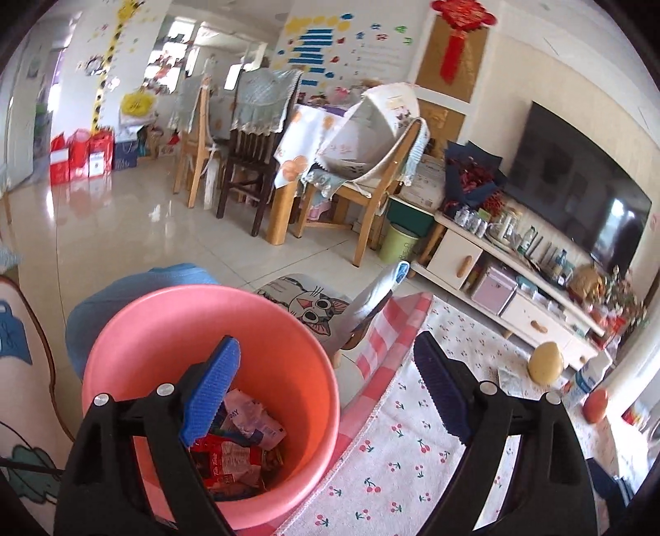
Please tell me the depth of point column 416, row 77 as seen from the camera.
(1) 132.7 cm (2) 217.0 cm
1
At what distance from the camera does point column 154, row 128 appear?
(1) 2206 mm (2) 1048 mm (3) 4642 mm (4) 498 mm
1
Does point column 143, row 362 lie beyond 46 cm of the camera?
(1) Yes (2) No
2
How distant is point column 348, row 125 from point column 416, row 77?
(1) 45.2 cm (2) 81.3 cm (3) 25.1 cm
2
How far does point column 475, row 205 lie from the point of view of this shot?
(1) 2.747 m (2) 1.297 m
2
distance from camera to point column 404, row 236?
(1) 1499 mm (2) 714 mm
1
